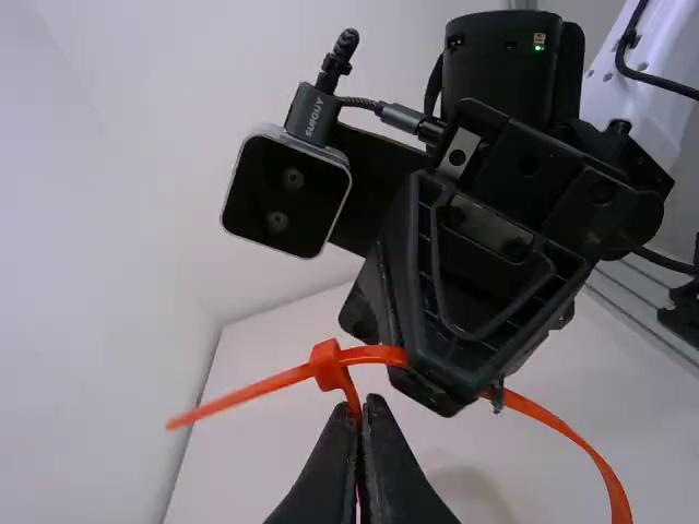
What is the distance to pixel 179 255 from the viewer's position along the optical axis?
35.41 inches

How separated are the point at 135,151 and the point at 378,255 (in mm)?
814

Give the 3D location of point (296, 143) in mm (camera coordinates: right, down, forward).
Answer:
(-22, -44, 153)

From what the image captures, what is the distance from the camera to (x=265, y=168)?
15.4 cm

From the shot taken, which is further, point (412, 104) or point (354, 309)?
point (412, 104)

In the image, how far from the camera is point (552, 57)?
0.196 metres

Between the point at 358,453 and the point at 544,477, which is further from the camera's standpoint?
the point at 544,477

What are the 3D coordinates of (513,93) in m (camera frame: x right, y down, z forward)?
(0.073, -0.081, 0.199)

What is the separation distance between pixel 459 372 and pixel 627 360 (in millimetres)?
553

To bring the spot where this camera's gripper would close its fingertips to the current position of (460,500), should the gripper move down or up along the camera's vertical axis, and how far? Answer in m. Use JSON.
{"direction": "down", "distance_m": 0.206}

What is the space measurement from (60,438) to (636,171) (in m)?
0.583

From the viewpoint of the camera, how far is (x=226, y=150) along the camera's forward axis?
2.721 feet

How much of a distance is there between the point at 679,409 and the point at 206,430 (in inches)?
25.10

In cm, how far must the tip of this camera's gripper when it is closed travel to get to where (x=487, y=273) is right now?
6.5

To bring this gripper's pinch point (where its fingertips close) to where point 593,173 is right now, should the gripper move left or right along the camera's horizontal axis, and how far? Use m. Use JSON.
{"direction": "right", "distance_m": 0.072}

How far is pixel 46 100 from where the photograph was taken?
2.138ft

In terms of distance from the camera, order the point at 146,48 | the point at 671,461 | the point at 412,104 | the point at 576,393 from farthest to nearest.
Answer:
the point at 412,104
the point at 146,48
the point at 576,393
the point at 671,461

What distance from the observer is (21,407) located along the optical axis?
0.430 m

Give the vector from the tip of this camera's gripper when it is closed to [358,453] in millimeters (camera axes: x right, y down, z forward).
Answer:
(0, 0, -16)

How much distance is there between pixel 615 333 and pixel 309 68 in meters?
0.676

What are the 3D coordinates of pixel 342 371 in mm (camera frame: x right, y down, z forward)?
(-3, 21, 86)

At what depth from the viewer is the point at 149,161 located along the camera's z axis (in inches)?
31.85

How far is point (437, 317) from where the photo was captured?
96 mm

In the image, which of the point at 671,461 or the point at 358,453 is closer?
the point at 358,453

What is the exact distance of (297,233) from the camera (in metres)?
0.165

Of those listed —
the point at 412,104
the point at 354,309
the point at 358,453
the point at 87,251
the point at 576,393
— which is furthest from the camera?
the point at 412,104

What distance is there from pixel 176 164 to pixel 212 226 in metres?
0.141
